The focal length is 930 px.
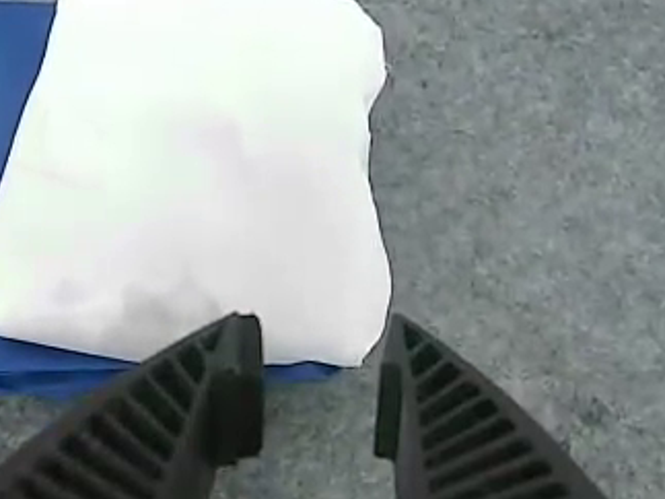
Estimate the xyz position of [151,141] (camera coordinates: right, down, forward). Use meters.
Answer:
(-0.060, -0.036, 0.305)

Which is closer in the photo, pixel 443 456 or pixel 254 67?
pixel 443 456

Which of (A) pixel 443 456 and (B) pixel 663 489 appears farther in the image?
(B) pixel 663 489

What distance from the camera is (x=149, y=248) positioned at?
0.291 meters

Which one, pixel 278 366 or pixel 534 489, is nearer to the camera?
pixel 534 489

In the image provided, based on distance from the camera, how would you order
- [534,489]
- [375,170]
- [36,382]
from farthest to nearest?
[375,170] > [36,382] > [534,489]

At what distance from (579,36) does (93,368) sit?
0.247 meters

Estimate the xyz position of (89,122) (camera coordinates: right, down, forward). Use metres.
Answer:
(-0.081, -0.042, 0.306)

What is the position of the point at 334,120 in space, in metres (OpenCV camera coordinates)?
(0.001, -0.044, 0.314)

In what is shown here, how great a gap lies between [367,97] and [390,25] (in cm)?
7.4

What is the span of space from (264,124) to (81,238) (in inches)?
2.80

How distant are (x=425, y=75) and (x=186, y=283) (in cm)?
14.5

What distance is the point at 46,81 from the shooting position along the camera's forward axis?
0.310 meters

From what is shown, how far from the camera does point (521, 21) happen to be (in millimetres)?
395

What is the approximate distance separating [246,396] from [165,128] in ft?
0.651

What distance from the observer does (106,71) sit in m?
0.312

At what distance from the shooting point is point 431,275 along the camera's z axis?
35.2 cm

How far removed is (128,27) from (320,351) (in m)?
0.129

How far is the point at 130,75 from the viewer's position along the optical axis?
312 millimetres

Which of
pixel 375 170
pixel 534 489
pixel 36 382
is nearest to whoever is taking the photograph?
pixel 534 489

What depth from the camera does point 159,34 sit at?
1.039ft

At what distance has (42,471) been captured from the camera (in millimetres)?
98

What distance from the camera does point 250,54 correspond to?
31.7 cm
